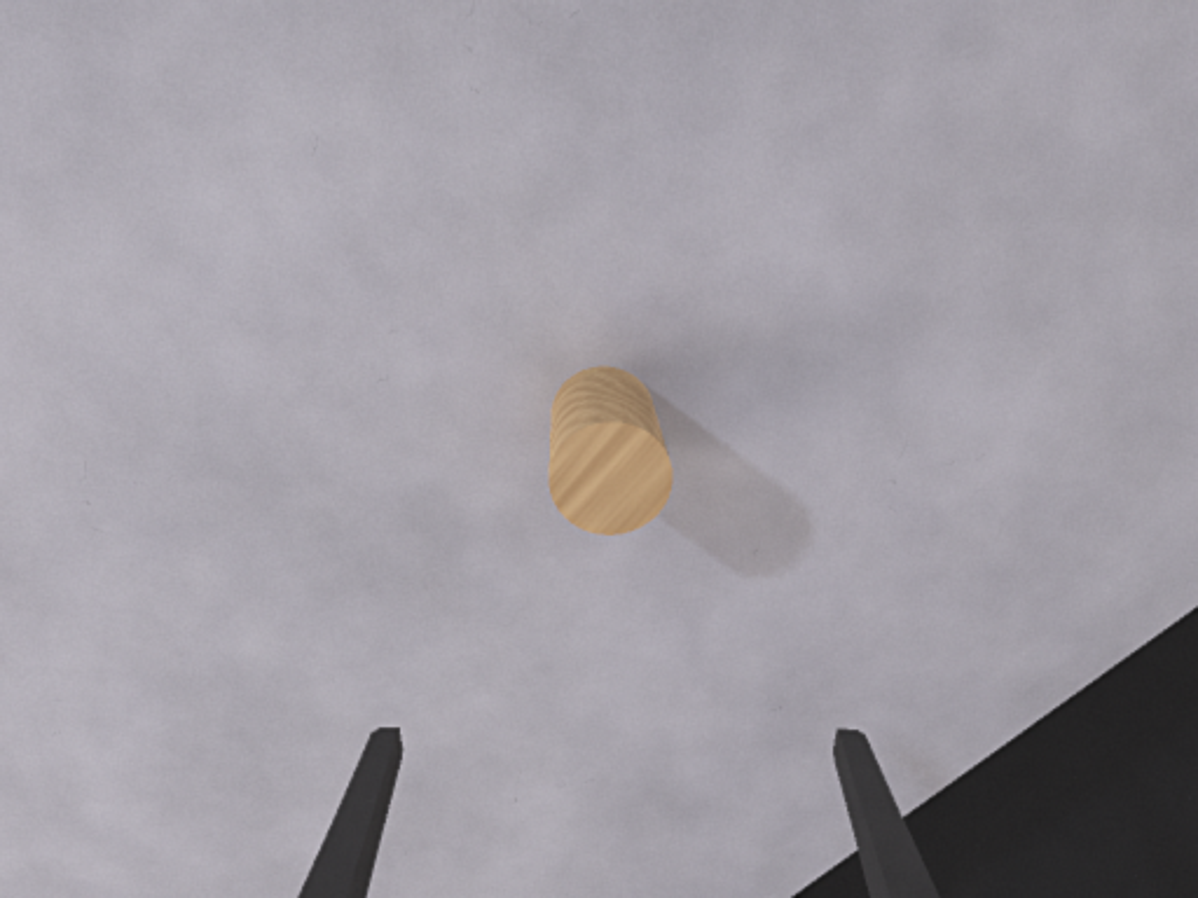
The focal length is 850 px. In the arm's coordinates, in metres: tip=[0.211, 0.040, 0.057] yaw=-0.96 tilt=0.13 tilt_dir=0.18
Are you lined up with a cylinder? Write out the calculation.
Cylinder: at (607, 452)
Spot straight below the gripper: (597, 507)
Offset right in the picture ≈ 0.003 m
Offset up in the picture ≈ 0.015 m
Picture right, in the arm's axes = (cos(yaw), sin(yaw)) = (cos(-0.96), sin(-0.96)) = (0.574, -0.819)
Picture up, in the arm's axes = (-sin(yaw), cos(yaw)) = (0.819, 0.574)
Move = offset right × picture right + offset up × picture up = 0.003 × (0.574, -0.819) + 0.015 × (0.819, 0.574) = (0.014, 0.006) m
New position = tip + move = (0.211, 0.040) + (0.014, 0.006) = (0.225, 0.046) m
Length of the move = √(0.014² + 0.006²) = 0.015 m
Lined up (within 0.02 m)? 0.015 < 0.02, so yes
